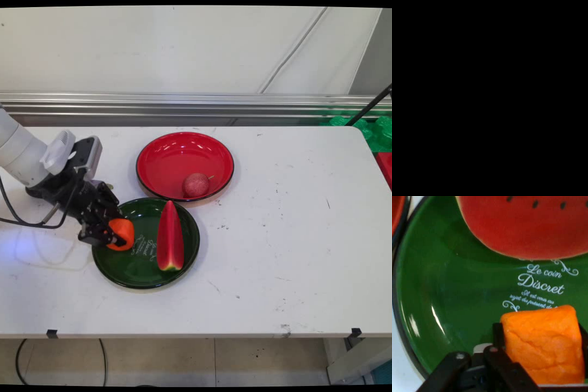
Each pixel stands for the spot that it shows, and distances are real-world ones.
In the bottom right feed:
range the spot at 584,283 to the spot at 578,379: 0.11 metres
farthest of the spot at 584,283 and the orange block near 543,345: The spot at 584,283
3D distance between the orange block near 543,345 and the spot at 470,263: 0.11 metres
the spot at 470,263 camera depth: 0.25 metres
the spot at 551,350 camera range: 0.15 metres
